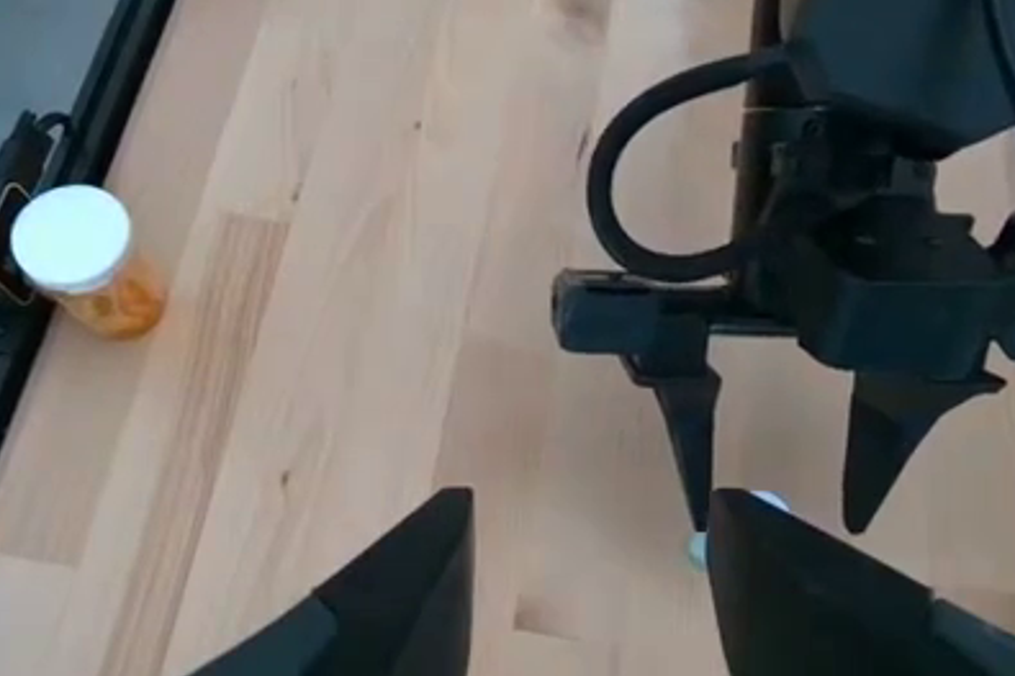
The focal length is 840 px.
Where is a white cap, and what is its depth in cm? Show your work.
Location: (73, 230)
Opposite edges: (11, 239), (129, 239)
Size in the image = 129 - 11 = 118 px
Actual size ≈ 4.6 cm
Depth = focal length * actual size / size in the image = 840 * 4.6 / 118 = 32.7 cm
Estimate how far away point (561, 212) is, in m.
0.436
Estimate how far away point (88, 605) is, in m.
0.352
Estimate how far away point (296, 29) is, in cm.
46.0
